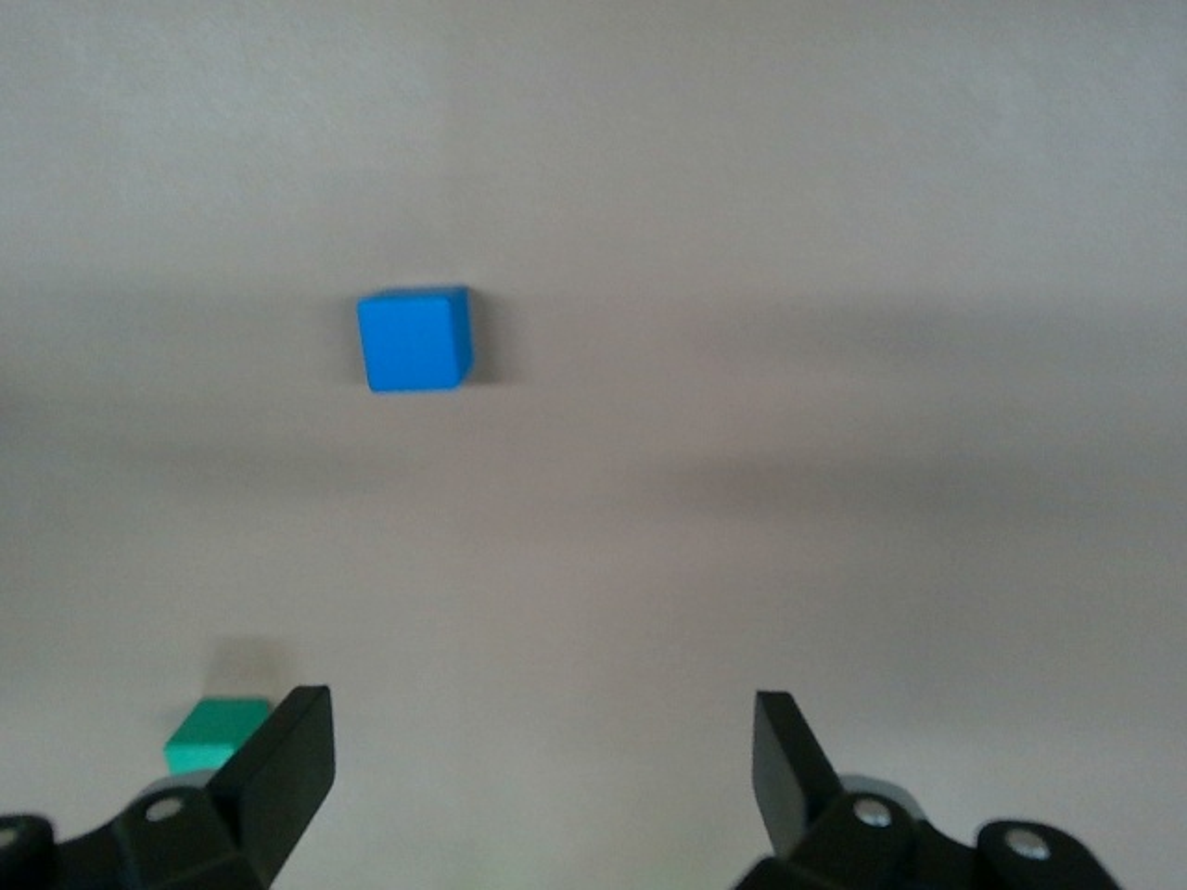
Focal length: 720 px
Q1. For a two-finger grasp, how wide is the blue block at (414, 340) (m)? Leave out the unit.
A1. 0.063

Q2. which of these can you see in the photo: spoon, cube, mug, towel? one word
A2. cube

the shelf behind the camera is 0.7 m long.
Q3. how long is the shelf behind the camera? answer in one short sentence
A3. the shelf is 0.7 m long.

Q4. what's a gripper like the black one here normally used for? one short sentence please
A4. it's used for grabbing and moving objects.

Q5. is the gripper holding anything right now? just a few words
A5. no, nothing between the fingers

